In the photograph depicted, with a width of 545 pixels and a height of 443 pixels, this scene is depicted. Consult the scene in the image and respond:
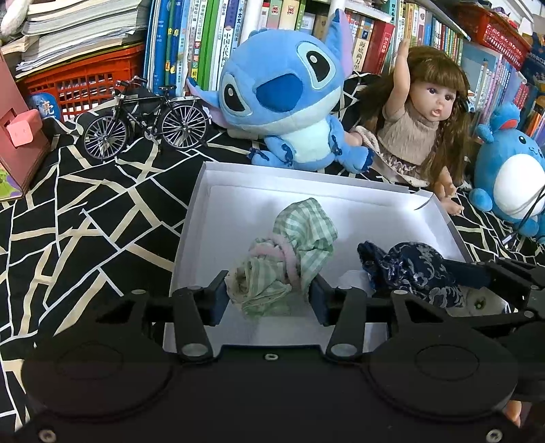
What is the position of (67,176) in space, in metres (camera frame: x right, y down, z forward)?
(-0.267, -0.051, 0.254)

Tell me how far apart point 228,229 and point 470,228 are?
0.379 metres

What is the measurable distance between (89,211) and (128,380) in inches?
9.63

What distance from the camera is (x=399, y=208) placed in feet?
0.993

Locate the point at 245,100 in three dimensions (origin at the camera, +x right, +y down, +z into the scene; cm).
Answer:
(-2.6, -11.8, 24.3)

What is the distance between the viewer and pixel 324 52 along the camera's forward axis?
0.233 meters

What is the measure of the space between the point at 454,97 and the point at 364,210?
0.721 feet

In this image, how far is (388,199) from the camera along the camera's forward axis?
0.298 meters

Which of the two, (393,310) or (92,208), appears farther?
(92,208)

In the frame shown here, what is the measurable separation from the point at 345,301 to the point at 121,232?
21.2 centimetres

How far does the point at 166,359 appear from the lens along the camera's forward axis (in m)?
0.051

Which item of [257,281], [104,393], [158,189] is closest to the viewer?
[104,393]

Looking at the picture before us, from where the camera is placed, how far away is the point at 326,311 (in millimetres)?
99

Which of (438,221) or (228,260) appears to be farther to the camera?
(438,221)

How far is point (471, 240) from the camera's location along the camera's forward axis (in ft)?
0.984

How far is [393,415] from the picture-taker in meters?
0.034

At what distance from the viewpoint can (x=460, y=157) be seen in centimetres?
30.9

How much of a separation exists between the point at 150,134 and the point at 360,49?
0.349 m

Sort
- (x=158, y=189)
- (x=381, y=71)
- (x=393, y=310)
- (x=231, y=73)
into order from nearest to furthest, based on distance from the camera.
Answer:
1. (x=393, y=310)
2. (x=231, y=73)
3. (x=158, y=189)
4. (x=381, y=71)

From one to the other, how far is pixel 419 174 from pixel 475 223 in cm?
14.3

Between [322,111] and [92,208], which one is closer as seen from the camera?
[92,208]

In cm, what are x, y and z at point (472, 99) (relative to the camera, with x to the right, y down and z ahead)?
(42.5, -24.4, 36.7)

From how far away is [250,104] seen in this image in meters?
0.245
